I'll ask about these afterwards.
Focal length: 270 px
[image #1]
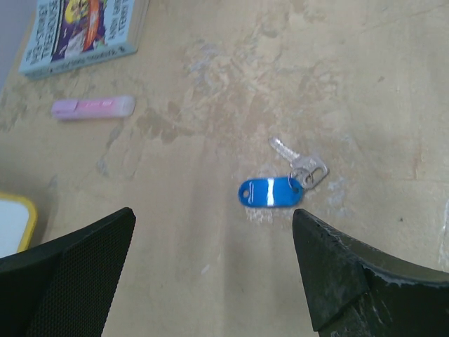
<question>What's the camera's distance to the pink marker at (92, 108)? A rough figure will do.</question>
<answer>Somewhere near 12 inches.</answer>
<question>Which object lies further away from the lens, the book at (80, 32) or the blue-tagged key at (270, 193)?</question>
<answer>Looks like the book.</answer>
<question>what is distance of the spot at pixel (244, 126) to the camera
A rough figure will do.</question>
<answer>Somewhere near 9 inches.</answer>
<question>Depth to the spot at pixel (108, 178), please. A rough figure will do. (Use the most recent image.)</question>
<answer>About 11 inches.</answer>
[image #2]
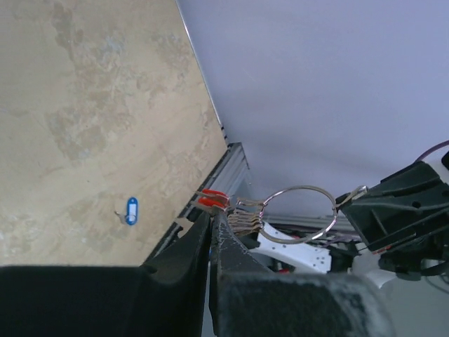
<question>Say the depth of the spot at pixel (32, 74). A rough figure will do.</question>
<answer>Roughly 14 inches from the viewpoint.</answer>
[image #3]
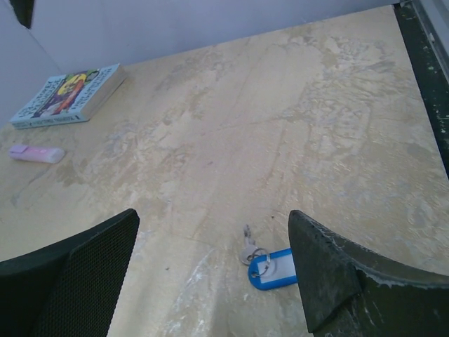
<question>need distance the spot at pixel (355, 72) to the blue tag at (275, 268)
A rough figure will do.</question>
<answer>Just about 9 inches.</answer>
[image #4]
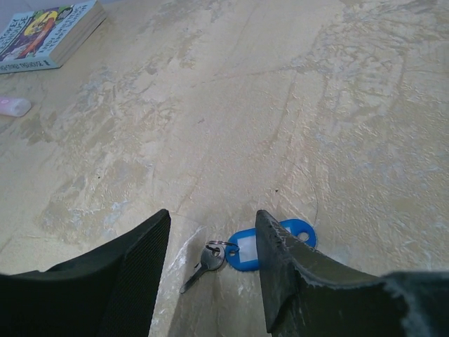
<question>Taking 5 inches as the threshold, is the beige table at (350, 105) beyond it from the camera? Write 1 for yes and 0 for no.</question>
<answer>1</answer>
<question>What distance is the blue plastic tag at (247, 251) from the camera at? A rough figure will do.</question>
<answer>6 inches, roughly.</answer>
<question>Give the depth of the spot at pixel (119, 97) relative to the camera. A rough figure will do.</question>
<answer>It's roughly 11 inches from the lens.</answer>
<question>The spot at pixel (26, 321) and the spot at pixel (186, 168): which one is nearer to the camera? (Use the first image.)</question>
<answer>That would be the spot at pixel (26, 321).</answer>
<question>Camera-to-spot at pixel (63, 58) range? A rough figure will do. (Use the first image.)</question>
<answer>It's roughly 14 inches from the lens.</answer>
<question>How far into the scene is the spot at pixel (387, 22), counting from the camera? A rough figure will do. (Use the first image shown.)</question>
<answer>Depth: 9 inches.</answer>
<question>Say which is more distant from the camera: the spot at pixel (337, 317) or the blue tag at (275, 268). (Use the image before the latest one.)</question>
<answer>The blue tag at (275, 268) lies farther out.</answer>
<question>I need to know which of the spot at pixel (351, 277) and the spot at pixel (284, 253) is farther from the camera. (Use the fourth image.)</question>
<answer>The spot at pixel (284, 253) is the farther one.</answer>
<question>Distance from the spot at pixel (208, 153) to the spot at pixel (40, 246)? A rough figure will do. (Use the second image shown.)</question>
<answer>16 inches or so.</answer>
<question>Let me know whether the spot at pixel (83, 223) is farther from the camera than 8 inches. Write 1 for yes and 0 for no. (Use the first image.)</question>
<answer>1</answer>
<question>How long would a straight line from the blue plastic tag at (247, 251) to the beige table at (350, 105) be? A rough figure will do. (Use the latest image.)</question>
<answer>Roughly 5 inches in a straight line.</answer>
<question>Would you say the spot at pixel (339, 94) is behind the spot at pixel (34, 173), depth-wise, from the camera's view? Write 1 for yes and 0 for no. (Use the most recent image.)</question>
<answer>0</answer>
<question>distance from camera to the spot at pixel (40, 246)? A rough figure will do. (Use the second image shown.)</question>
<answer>Depth: 14 inches.</answer>
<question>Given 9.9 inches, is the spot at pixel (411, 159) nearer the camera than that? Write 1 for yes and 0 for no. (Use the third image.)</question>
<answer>1</answer>
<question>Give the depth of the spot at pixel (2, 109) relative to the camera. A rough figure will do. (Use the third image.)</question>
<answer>22 inches or so.</answer>
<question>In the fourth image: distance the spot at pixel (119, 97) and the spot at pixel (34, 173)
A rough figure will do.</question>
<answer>Straight line: 4 inches.</answer>
